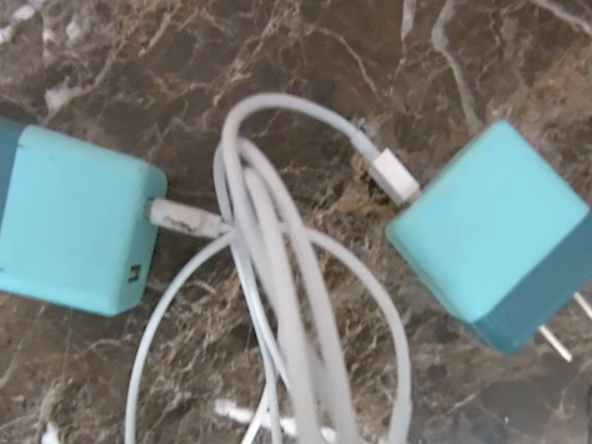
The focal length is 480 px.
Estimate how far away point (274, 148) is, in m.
0.147
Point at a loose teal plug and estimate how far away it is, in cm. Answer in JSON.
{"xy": [61, 220], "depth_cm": 12.4}
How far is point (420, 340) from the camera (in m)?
0.150
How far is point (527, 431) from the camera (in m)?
0.152
